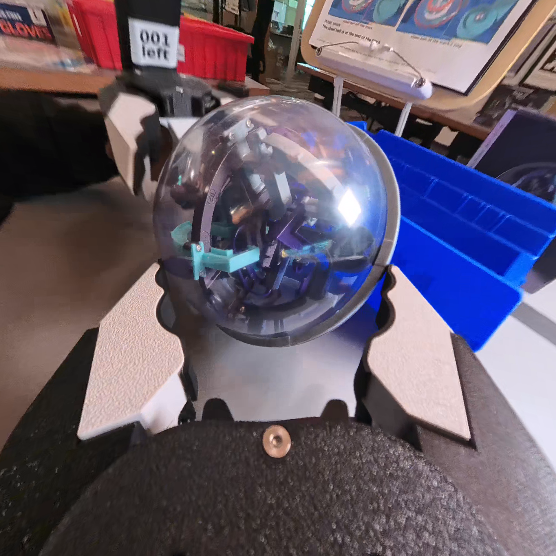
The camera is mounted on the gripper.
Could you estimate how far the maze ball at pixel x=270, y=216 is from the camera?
11.4 centimeters or so.
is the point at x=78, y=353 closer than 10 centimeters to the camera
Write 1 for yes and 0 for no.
1
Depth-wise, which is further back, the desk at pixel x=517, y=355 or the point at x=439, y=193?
Probably the point at x=439, y=193.
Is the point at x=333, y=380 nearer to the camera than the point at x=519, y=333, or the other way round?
Looks like the point at x=333, y=380.
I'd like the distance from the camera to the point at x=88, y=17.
It's about 48.4 centimeters away.
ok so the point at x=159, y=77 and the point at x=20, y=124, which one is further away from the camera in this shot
The point at x=20, y=124, it's more distant.
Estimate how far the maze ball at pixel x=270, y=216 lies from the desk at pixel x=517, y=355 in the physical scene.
My estimate is 29.5 centimeters.
